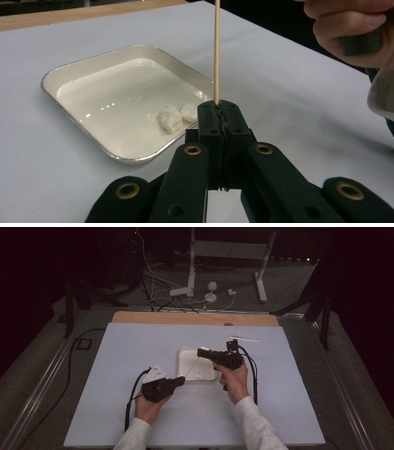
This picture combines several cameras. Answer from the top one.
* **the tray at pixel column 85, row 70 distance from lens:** 23.1 cm.
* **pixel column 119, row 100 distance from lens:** 22.0 cm.
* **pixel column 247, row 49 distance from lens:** 39.3 cm.
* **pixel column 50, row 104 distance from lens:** 19.9 cm.
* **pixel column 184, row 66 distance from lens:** 26.3 cm.
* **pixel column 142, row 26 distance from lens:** 36.5 cm.
